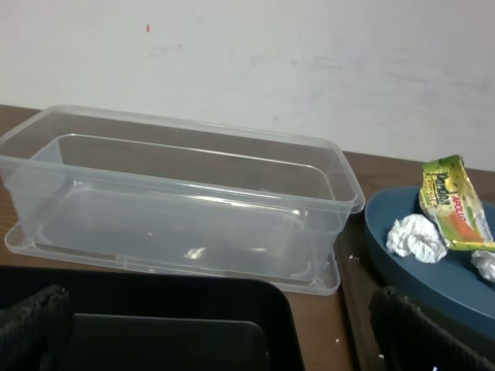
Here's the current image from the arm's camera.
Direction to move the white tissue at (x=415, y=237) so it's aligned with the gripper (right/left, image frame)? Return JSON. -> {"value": "left"}
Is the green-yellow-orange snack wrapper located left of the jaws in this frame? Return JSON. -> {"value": false}
